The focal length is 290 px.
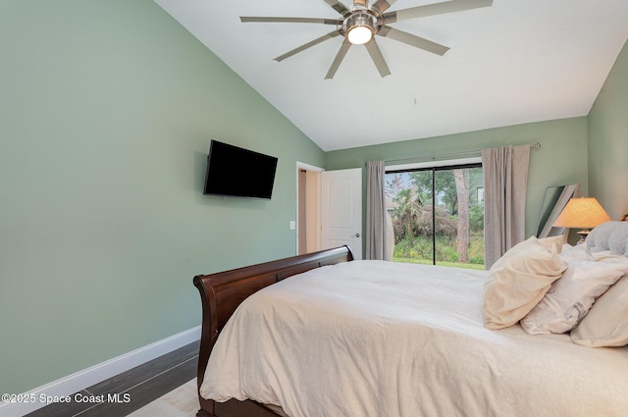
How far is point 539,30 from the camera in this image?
2.27 metres

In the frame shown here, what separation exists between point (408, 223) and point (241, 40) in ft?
11.8

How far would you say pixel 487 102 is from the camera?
331cm

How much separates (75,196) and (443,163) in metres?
4.26

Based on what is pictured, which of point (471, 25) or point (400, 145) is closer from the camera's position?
point (471, 25)

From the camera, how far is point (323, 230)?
16.0 feet

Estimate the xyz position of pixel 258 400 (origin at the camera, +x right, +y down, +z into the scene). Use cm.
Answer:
(-27, 93, 139)

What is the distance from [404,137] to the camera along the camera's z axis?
14.2 ft

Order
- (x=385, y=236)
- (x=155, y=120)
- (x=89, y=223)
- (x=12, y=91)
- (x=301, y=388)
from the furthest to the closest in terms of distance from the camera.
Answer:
1. (x=385, y=236)
2. (x=155, y=120)
3. (x=89, y=223)
4. (x=12, y=91)
5. (x=301, y=388)

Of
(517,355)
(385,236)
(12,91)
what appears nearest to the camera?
(517,355)

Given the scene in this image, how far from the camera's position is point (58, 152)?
6.42ft

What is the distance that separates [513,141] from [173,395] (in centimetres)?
450

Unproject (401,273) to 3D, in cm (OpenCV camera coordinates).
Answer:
(66, 49, 215)

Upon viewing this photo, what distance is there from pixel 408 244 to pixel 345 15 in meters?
3.82

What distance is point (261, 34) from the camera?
2.70m

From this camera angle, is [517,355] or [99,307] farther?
[99,307]

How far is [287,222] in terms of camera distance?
163 inches

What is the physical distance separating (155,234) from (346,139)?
3136mm

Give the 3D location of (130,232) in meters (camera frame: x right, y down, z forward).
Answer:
(-1.51, 0.19, 2.36)

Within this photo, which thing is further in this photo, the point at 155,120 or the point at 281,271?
the point at 155,120

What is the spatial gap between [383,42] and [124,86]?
2251mm

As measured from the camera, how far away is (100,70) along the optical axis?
2178 millimetres

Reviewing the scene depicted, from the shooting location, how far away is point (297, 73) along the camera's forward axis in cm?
317
